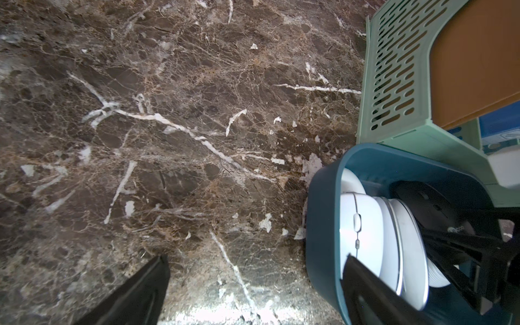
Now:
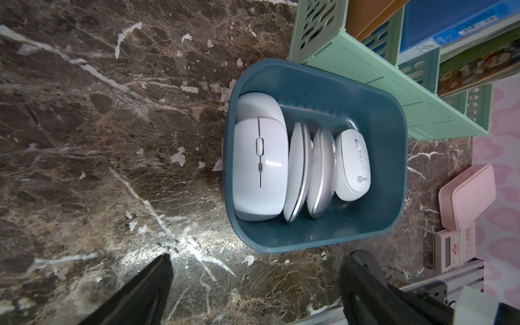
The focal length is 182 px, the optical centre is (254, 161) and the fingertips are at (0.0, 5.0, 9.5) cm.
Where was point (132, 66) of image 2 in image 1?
[236, 142]
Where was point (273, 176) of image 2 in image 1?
[369, 254]
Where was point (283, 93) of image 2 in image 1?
[367, 170]
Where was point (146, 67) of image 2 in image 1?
[247, 142]
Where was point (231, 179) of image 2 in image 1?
[338, 256]
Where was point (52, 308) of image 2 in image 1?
out of view
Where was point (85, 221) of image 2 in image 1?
[184, 283]
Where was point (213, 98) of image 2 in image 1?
[295, 169]
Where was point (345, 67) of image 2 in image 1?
[425, 148]
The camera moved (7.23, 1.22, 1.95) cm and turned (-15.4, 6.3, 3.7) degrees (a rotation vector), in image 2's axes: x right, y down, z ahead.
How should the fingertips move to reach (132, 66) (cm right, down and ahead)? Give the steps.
Match in image 1: (236, 142)
Lens distortion: small
With the camera's turn undone = (236, 142) rotated by (15.4, -6.3, -3.7) degrees = (210, 91)
Parallax in x = 210 − 132 = 78 px
Pixels from centre = 210 − 254 = -44 px
Depth = (focal length × move right − pixels from centre × move ahead) / parallax = (182 × 7.23 − (-44) × 1.95) / 78 = (1315.86 − (-85.8)) / 78 = 1401.66 / 78 = 18.0 cm
Right of the camera ≈ -12.1 cm
Down from the camera ≈ -8.9 cm
Offset = (right, down, depth) − fingertips = (-12.1, -8.9, 18.0) − (0.0, 5.0, 9.5) = (-12.1, -13.9, 8.5) cm
Would the fingertips close on that exact spot? no
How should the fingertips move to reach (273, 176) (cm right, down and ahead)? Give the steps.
Match in image 1: (369, 254)
Lens distortion: small
With the camera's turn undone = (369, 254) rotated by (15.4, -6.3, -3.7) degrees = (338, 189)
Parallax in x = 338 − 273 = 65 px
Pixels from centre = 338 − 254 = 84 px
Depth = (focal length × move right − pixels from centre × move ahead) / parallax = (182 × 7.23 − 84 × 1.95) / 65 = (1315.86 − 163.8) / 65 = 1152.06 / 65 = 17.7 cm
Right of the camera ≈ 1.9 cm
Down from the camera ≈ 1.3 cm
Offset = (right, down, depth) − fingertips = (1.9, 1.3, 17.7) − (0.0, 5.0, 9.5) = (1.9, -3.7, 8.2) cm
Would the fingertips close on that exact spot? no
